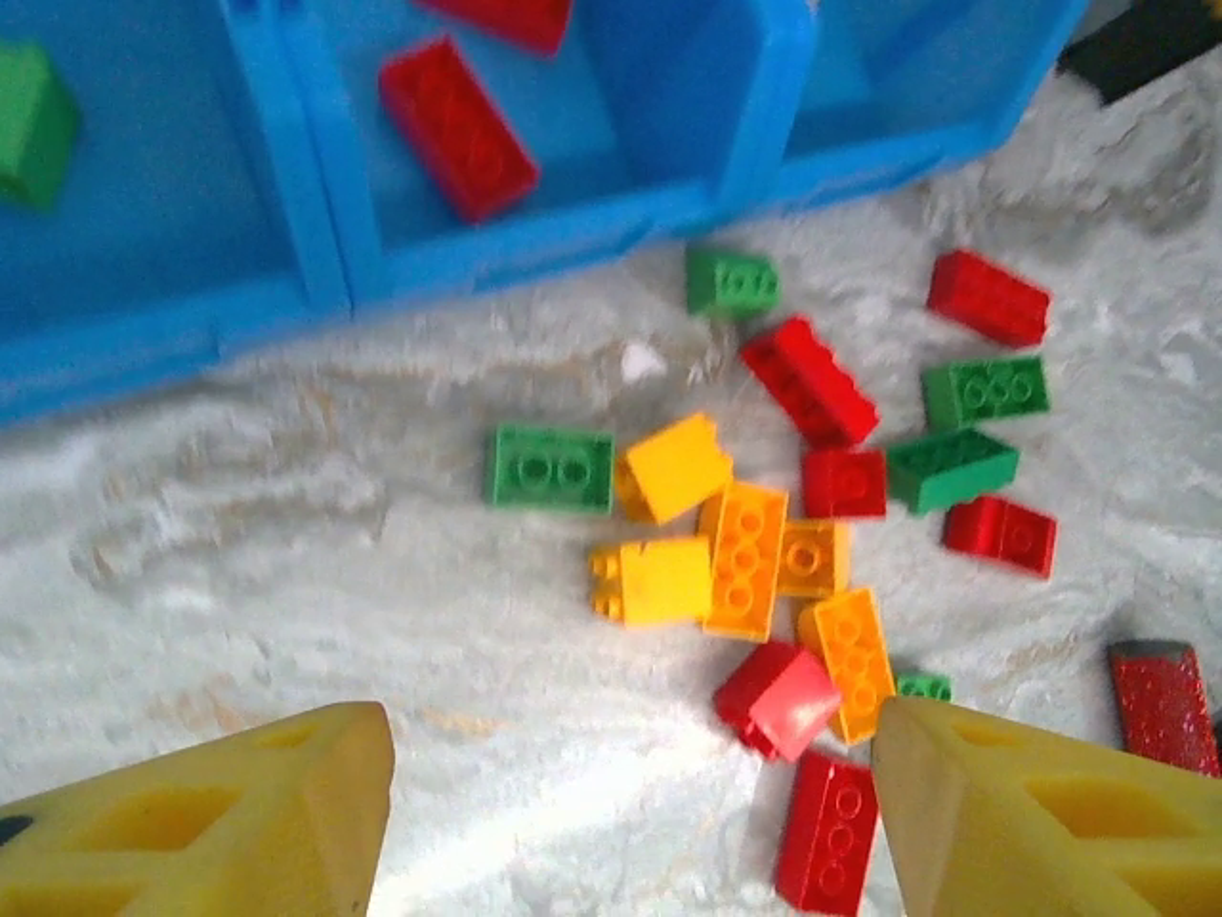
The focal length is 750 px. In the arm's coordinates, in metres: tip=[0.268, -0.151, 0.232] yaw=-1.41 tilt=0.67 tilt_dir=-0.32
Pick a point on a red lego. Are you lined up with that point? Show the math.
Red lego: at (434, 100)
Where the gripper would land, going straight down: (441, 620)
Offset right in the image ~ -0.013 m
Offset up in the image ~ 0.200 m
Image right, in the arm's axes = (cos(yaw), sin(yaw)) = (cos(-1.41), sin(-1.41)) = (0.160, -0.987)
Image up, in the arm's axes = (-sin(yaw), cos(yaw)) = (0.987, 0.160)
Move = offset right * image right + offset up * image up = -0.013 * (0.160, -0.987) + 0.200 * (0.987, 0.160) = (0.195, 0.045) m
New position = tip + move = (0.268, -0.151) + (0.195, 0.045) = (0.463, -0.106) m
Length of the move = sqrt(0.195**2 + 0.045**2) = 0.200 m
Lined up (within 0.02 m)? 0.200 >= 0.02, so no
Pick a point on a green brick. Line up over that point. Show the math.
Green brick: at (541, 467)
Where the gripper would land, going straight down: (441, 620)
Offset right in the image ~ 0.035 m
Offset up in the image ~ 0.060 m
Image right, in the arm's axes = (cos(yaw), sin(yaw)) = (cos(-1.41), sin(-1.41)) = (0.160, -0.987)
Image up, in the arm's axes = (-sin(yaw), cos(yaw)) = (0.987, 0.160)
Move = offset right * image right + offset up * image up = 0.035 * (0.160, -0.987) + 0.060 * (0.987, 0.160) = (0.065, -0.025) m
New position = tip + move = (0.268, -0.151) + (0.065, -0.025) = (0.333, -0.176) m
Length of the move = sqrt(0.065**2 + (-0.025)**2) = 0.070 m
Lined up to begin with (within 0.02 m)? 0.070 >= 0.02, so no
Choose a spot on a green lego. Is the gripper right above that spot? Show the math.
Green lego: at (982, 390)
Where the gripper would land, going straight down: (441, 620)
Offset right in the image ~ 0.262 m
Offset up in the image ~ 0.109 m
Image right, in the arm's axes = (cos(yaw), sin(yaw)) = (cos(-1.41), sin(-1.41)) = (0.160, -0.987)
Image up, in the arm's axes = (-sin(yaw), cos(yaw)) = (0.987, 0.160)
Move = offset right * image right + offset up * image up = 0.262 * (0.160, -0.987) + 0.109 * (0.987, 0.160) = (0.150, -0.241) m
New position = tip + move = (0.268, -0.151) + (0.150, -0.241) = (0.418, -0.392) m
Length of the move = sqrt(0.150**2 + (-0.241)**2) = 0.284 m
Lined up (within 0.02 m)? 0.284 >= 0.02, so no
